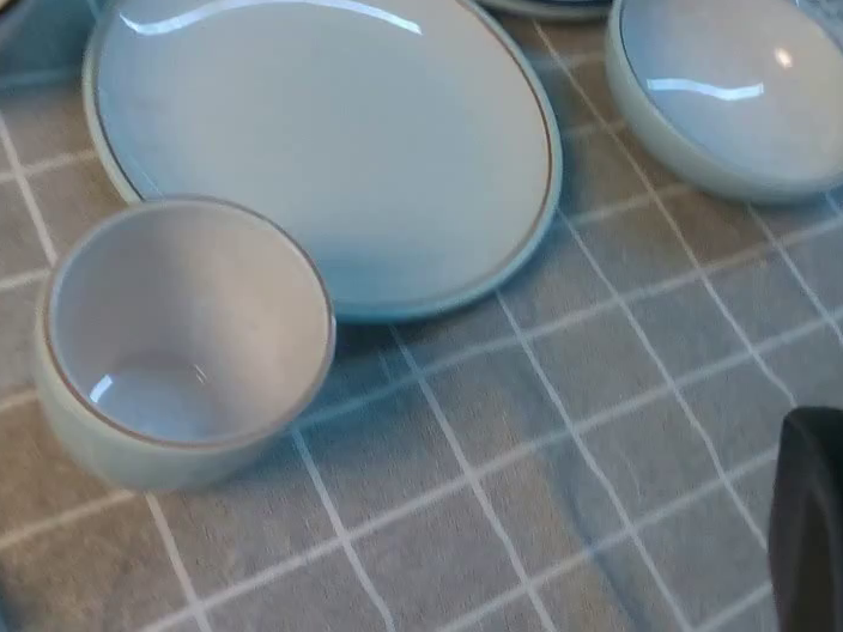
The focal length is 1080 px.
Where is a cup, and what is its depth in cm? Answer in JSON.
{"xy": [187, 313], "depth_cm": 32.0}
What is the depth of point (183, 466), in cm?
25.8
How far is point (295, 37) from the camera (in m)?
0.425
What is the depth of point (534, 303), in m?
0.405
